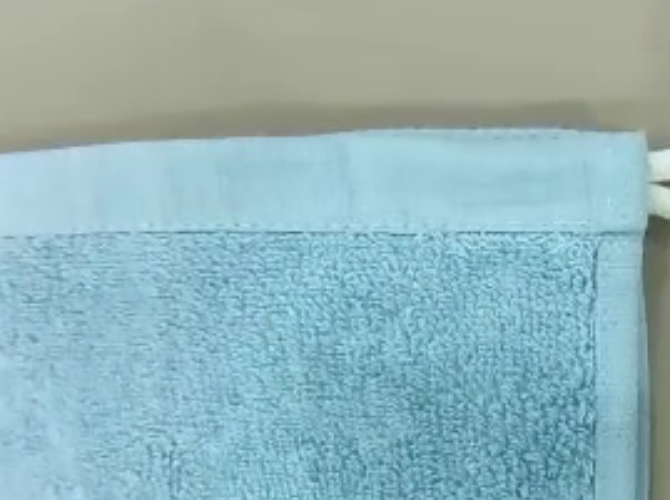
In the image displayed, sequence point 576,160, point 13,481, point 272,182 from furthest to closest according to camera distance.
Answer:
1. point 13,481
2. point 272,182
3. point 576,160

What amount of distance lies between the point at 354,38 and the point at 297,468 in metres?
0.088

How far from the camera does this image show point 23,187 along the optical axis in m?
0.201

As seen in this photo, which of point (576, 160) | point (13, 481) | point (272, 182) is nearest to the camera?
point (576, 160)

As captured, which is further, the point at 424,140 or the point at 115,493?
the point at 115,493

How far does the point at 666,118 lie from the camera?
0.157m

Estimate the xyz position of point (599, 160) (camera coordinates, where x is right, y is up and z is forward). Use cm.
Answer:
(4.7, 1.7, 15.9)

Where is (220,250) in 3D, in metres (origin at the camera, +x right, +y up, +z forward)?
(-0.024, 0.000, 0.185)

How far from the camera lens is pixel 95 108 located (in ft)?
0.639

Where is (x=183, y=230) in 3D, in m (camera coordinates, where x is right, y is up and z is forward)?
(-0.032, 0.004, 0.188)

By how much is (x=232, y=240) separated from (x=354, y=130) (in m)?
0.033

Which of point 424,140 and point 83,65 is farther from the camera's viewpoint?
point 83,65

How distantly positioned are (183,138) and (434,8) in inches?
2.29

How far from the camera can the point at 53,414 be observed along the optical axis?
0.203 metres

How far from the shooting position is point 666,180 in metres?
0.159

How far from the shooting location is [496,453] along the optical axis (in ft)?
0.557

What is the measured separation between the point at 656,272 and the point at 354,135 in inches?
2.48

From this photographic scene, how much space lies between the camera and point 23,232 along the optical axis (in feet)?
0.660

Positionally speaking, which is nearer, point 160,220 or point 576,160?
point 576,160

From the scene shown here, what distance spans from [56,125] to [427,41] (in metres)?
0.086

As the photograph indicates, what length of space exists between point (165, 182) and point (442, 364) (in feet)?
0.226

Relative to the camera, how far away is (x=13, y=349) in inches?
8.09

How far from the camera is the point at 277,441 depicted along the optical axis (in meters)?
0.185
